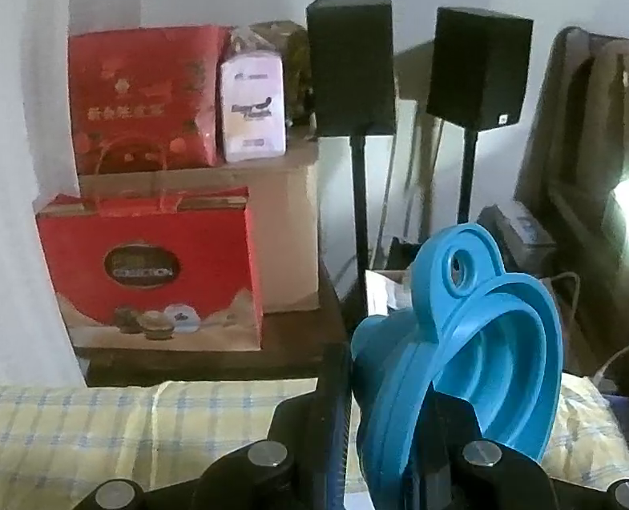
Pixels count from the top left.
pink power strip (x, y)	Not in view.
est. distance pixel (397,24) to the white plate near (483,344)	White plate not found.
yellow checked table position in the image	(56,439)
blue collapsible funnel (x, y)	(481,359)
